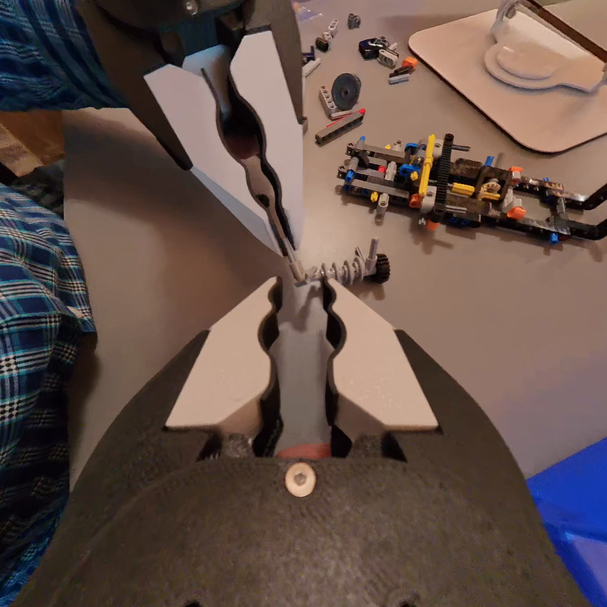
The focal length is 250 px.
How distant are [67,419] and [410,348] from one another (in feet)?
0.68

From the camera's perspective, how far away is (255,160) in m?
0.24

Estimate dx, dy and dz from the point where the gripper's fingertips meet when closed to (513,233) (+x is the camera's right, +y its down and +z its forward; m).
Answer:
(0.167, -0.041, 0.051)

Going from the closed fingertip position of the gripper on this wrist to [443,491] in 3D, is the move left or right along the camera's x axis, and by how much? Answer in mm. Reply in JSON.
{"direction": "right", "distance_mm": 26}

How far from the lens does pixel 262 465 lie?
0.05m

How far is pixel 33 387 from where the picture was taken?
127mm

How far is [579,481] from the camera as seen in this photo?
0.12 meters

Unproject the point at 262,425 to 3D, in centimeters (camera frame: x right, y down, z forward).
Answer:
(-1.2, 3.6, 7.6)

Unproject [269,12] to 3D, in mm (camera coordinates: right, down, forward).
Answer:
(-16, -136, 119)

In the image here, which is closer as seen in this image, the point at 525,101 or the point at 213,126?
the point at 213,126

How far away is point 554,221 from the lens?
0.638 ft

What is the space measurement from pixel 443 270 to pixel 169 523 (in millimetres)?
206

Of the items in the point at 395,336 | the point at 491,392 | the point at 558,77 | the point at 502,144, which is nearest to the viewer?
the point at 395,336

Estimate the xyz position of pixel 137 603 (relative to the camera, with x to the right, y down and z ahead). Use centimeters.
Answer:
(-2.3, 4.3, 3.6)

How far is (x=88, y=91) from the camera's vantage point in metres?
0.20

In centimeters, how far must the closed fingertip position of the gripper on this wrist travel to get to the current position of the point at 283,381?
6.7

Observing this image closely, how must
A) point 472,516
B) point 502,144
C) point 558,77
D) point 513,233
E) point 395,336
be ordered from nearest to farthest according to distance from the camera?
1. point 472,516
2. point 395,336
3. point 513,233
4. point 502,144
5. point 558,77

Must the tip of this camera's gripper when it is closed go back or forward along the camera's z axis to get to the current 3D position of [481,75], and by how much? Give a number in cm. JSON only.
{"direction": "forward", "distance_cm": 12.3}

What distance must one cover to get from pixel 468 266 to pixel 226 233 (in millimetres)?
190

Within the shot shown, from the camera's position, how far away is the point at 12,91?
0.663ft

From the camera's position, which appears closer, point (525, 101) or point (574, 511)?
point (574, 511)

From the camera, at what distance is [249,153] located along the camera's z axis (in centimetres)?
17.1

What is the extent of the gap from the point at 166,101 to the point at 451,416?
0.17 metres

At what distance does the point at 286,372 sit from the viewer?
165mm

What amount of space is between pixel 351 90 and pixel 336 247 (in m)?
0.17

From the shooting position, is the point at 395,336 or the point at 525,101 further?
the point at 525,101

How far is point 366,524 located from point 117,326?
0.646ft
